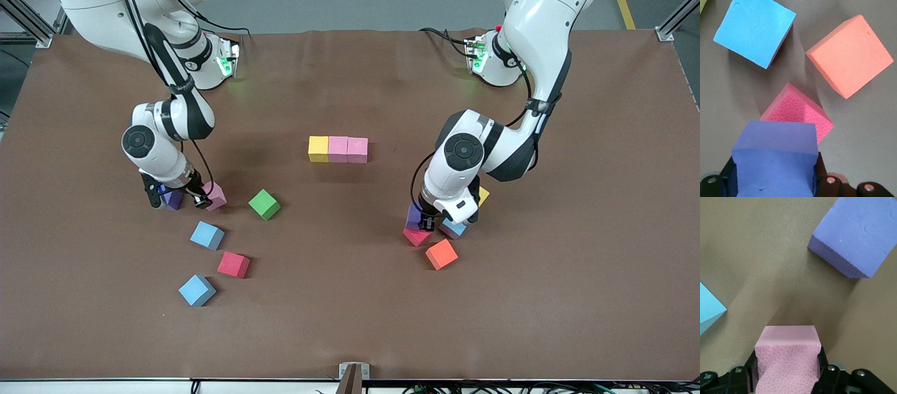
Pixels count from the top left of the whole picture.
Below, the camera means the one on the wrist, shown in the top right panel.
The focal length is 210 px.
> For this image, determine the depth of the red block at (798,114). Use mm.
214
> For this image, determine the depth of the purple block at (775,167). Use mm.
136
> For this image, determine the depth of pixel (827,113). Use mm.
281
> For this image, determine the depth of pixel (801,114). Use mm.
214
